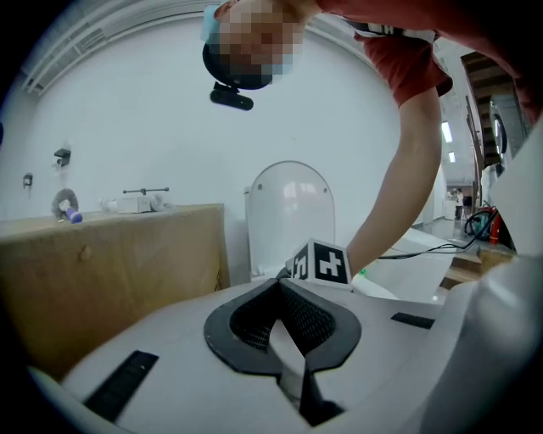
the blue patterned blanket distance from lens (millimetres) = no blue patterned blanket in this image
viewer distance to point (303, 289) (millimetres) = 84
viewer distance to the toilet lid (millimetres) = 475
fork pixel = fork not found
